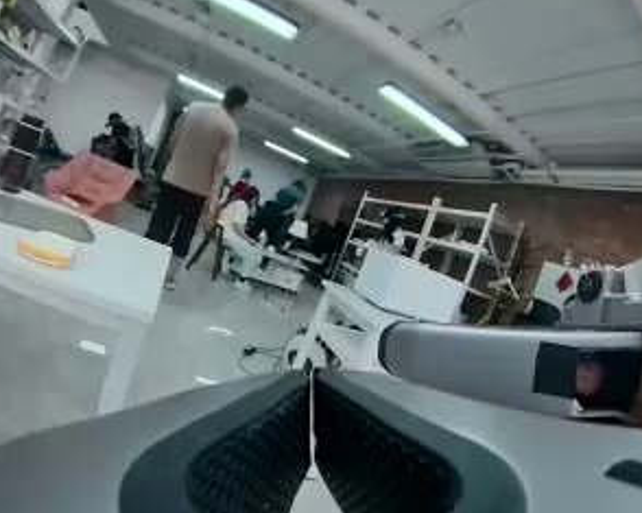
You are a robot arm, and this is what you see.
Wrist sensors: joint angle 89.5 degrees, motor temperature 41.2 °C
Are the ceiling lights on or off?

The ceiling lights are on.

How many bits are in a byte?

Eight bits

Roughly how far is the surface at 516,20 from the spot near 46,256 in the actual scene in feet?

9.2

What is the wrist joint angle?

89.5 degrees

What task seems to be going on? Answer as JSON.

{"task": "unclear"}

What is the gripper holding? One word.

Nothing

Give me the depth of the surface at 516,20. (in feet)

5.8

